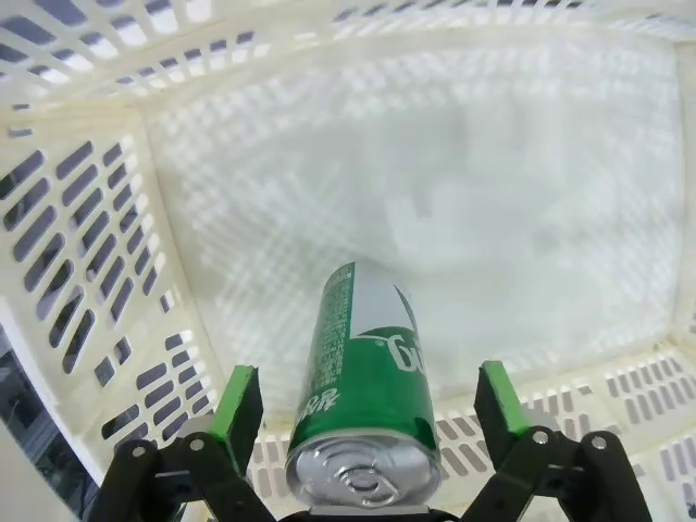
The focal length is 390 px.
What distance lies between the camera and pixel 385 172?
209mm

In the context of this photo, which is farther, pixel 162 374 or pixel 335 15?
pixel 162 374

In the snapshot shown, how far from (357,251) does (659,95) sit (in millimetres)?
229

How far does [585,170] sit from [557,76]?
0.06m

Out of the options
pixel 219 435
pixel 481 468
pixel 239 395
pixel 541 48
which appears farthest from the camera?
pixel 481 468

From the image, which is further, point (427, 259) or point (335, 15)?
point (427, 259)

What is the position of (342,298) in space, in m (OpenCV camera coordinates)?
(-0.002, 0.014, 0.184)

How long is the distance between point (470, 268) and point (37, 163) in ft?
0.75

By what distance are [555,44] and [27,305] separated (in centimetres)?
27.8

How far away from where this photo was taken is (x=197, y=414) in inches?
8.59

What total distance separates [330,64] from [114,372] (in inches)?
7.19

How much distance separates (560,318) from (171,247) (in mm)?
254

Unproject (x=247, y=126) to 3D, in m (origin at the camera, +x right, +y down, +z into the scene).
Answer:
(-0.054, -0.076, 0.200)

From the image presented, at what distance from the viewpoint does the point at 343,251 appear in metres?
0.23

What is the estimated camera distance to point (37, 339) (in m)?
0.11

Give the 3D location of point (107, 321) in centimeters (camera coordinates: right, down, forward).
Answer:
(-10.7, 2.4, 15.3)

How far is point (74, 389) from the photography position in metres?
0.12

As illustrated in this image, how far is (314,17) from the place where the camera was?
12.4 centimetres

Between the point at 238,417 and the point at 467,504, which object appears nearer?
the point at 238,417

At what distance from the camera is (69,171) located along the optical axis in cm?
13.6

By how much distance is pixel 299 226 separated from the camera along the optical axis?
220 millimetres

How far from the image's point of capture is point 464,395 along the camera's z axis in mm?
259

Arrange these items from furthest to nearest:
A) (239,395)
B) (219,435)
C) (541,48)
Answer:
(541,48) > (239,395) > (219,435)
